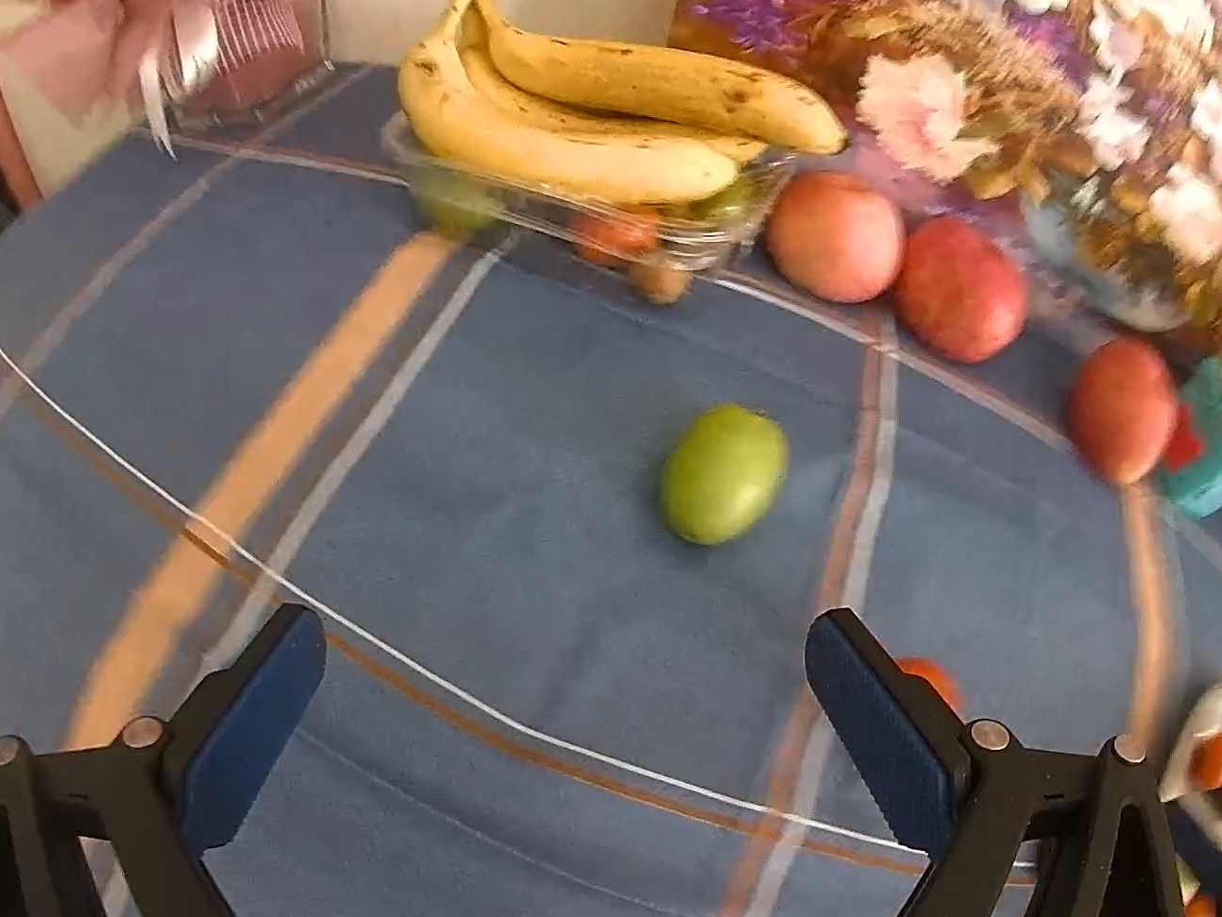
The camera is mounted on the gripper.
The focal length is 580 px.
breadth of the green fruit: 0.039 m
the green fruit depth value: 0.181 m
